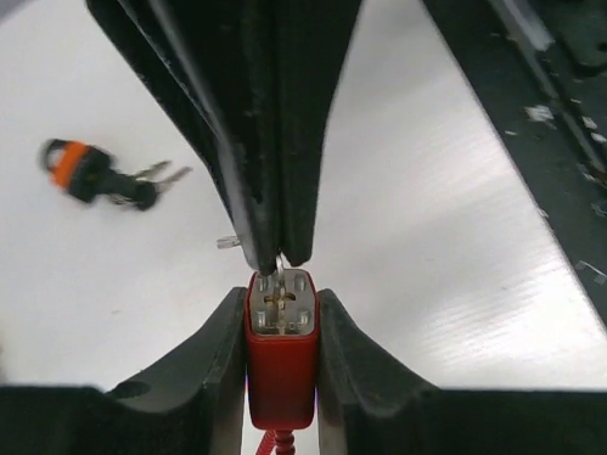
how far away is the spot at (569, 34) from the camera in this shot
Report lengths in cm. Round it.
Somewhere near 28 centimetres.

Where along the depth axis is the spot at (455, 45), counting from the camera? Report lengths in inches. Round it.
13 inches.

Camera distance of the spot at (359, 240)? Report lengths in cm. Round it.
30 centimetres from the camera.

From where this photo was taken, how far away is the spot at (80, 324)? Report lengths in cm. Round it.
I'd say 36 centimetres.

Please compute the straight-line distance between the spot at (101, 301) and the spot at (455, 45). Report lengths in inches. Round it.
Estimated: 13 inches.

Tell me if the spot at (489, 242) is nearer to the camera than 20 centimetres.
Nope

